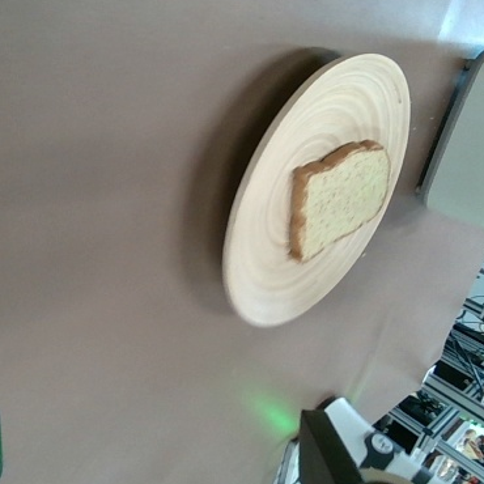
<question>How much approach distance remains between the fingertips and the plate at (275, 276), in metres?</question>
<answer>0.392 metres in the pointing direction.</answer>
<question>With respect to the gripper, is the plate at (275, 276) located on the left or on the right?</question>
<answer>Right, judging by the image.</answer>
